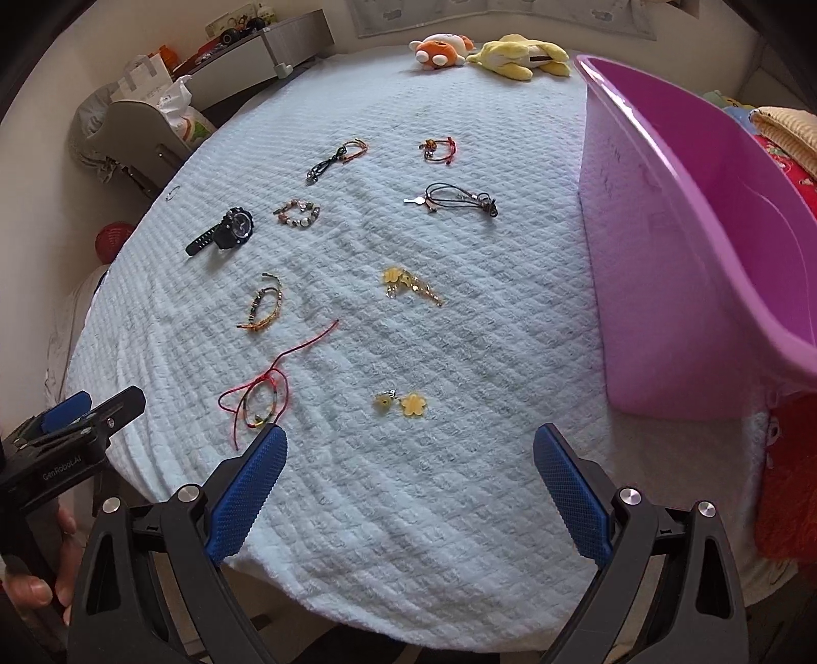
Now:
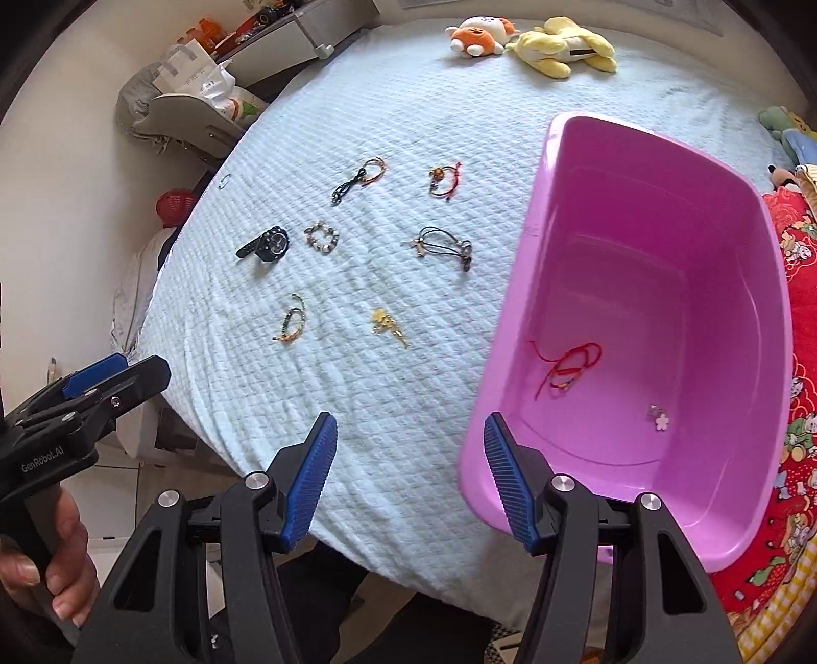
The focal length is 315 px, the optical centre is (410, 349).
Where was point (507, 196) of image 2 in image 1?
[510, 159]
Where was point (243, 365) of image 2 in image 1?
[193, 376]
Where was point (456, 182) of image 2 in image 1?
[452, 150]
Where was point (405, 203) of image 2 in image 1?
[398, 170]
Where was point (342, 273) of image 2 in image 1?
[332, 239]
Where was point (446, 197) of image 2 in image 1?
[445, 162]
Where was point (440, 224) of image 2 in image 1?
[447, 183]
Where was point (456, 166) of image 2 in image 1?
[448, 139]
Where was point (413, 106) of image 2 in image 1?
[386, 102]
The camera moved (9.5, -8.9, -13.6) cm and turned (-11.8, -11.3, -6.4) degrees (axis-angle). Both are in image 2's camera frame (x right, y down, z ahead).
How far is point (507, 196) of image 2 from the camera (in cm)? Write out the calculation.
Same point in image 1: (510, 159)
Lens distortion: too large to triangulate
Estimated depth ~ 40.6 cm
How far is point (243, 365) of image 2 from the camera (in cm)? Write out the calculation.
Same point in image 1: (193, 376)
Lens distortion: too large to triangulate
Estimated depth ~ 48.7 cm
